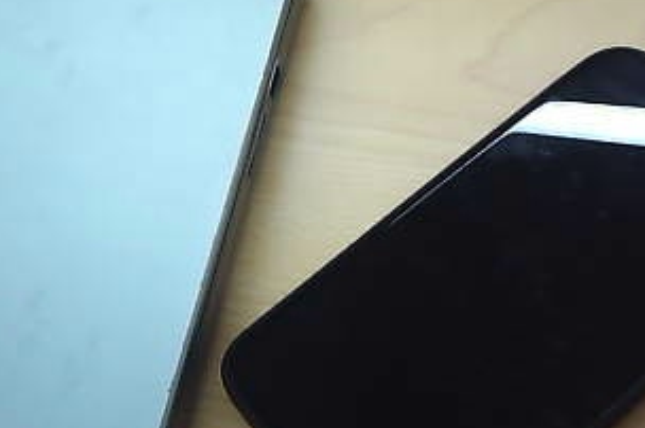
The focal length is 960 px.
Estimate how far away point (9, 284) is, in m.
0.281
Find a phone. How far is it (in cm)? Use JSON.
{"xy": [539, 299], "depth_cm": 25.1}
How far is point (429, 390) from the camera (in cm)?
24.2
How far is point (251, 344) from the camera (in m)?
0.261
